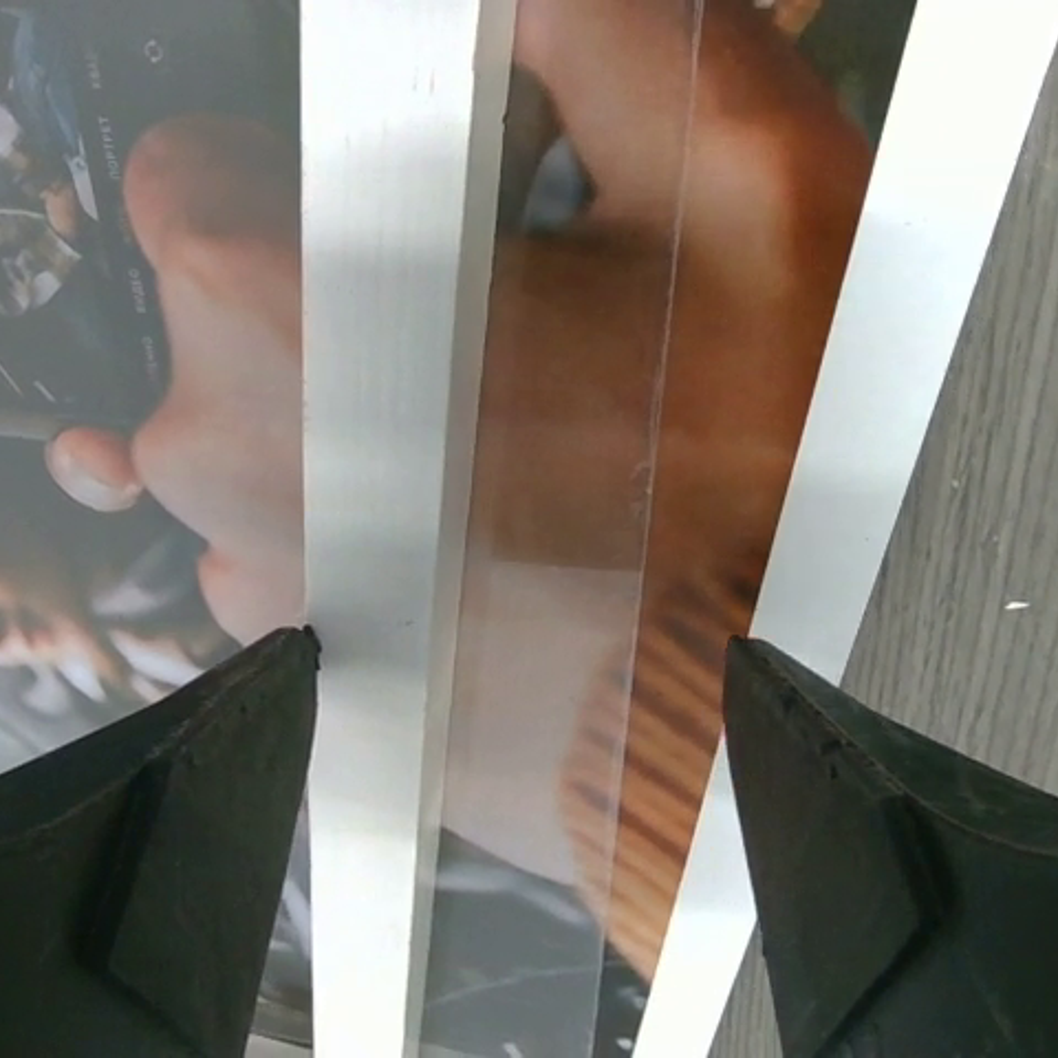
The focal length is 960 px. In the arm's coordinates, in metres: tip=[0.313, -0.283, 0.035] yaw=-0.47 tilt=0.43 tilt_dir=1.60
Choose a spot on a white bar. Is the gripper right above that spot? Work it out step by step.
White bar: at (384, 331)
Where the gripper would land: (532, 609)
Error right in the image ≈ -0.018 m
Error up in the image ≈ 0.049 m
Image right, in the arm's axes = (cos(yaw), sin(yaw)) = (cos(-0.47), sin(-0.47)) = (0.892, -0.453)
Image up, in the arm's axes = (-sin(yaw), cos(yaw)) = (0.453, 0.892)
Move = error right × image right + error up × image up = -0.018 × (0.892, -0.453) + 0.049 × (0.453, 0.892) = (0.006, 0.052) m
New position = tip + move = (0.313, -0.283) + (0.006, 0.052) = (0.319, -0.231) m
Length of the move = √(0.006² + 0.052²) = 0.052 m
Lined up (within 0.02 m)? 0.052 ≥ 0.02, so no
